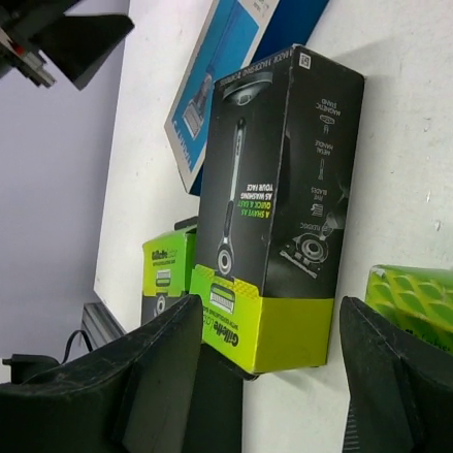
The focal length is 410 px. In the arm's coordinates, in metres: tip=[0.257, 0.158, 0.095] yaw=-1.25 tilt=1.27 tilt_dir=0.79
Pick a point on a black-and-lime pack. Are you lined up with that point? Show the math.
Black-and-lime pack: at (286, 114)
Spot straight below the gripper: (417, 300)
Error right in the picture ≈ -0.036 m
Error up in the picture ≈ 0.097 m
Picture right, in the arm's axes = (cos(yaw), sin(yaw)) = (cos(-1.25), sin(-1.25)) = (0.315, -0.949)
Picture up, in the arm's axes = (-sin(yaw), cos(yaw)) = (0.949, 0.315)
Move = error right · picture right + error up · picture up = -0.036 · (0.315, -0.949) + 0.097 · (0.949, 0.315) = (0.081, 0.065) m
Goal = tip + move = (0.257, 0.158) + (0.081, 0.065) = (0.338, 0.223) m
Distance to move = √(0.081² + 0.065²) = 0.104 m
Lined up (within 0.02 m)? 0.104 ≥ 0.02, so no
